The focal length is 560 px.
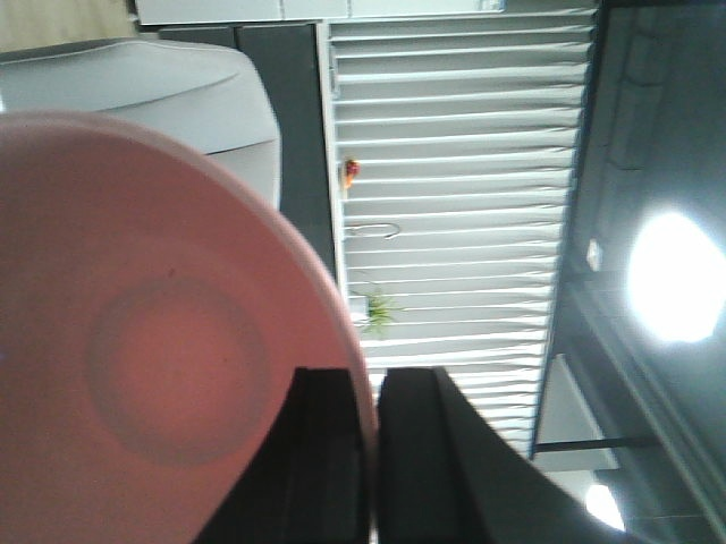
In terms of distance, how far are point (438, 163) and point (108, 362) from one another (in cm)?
389.9

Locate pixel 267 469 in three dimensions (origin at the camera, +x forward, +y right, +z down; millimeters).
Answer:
(83, -14, 31)

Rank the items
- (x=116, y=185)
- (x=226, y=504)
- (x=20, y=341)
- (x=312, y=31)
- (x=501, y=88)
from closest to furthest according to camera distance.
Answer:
(x=226, y=504)
(x=116, y=185)
(x=20, y=341)
(x=312, y=31)
(x=501, y=88)

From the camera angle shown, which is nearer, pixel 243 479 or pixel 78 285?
pixel 243 479

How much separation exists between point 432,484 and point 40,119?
102 mm

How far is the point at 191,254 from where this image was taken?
0.154 metres

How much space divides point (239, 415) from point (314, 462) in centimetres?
8.5

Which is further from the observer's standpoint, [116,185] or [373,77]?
[373,77]

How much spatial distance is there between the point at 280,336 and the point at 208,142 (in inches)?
37.25

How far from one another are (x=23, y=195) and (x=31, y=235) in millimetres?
14

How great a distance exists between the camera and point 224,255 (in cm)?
15.1

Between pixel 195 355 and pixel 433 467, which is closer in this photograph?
pixel 433 467

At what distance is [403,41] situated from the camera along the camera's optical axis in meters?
3.643

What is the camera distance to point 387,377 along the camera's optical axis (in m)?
0.110

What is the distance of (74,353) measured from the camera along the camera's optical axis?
0.531ft

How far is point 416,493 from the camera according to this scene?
8.0 centimetres

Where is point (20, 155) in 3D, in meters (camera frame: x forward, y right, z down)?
(0.123, -0.074, -0.023)

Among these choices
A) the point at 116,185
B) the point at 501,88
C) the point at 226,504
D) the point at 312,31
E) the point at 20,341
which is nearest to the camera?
the point at 226,504

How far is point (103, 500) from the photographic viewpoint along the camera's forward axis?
155 millimetres

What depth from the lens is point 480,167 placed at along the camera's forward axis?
153.90 inches

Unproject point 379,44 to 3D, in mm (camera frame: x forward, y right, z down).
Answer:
(3660, 127, -1398)

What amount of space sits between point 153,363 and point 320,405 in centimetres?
8.4

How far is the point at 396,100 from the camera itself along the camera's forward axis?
12.522 ft
